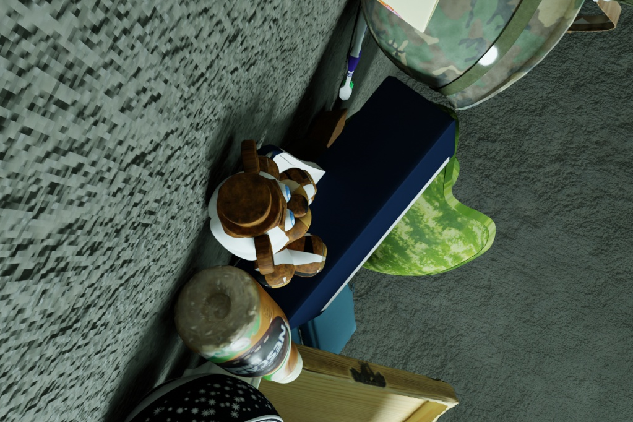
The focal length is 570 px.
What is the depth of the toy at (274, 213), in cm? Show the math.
Opposite edges: (268, 156), (269, 287)
Real span ≈ 8.0 cm
Apparent span = √((269 - 268)² + (287 - 156)²) = 131 px
Distance = focal length · real span / apparent span = 570 · 8.0 / 131 = 34.8 cm
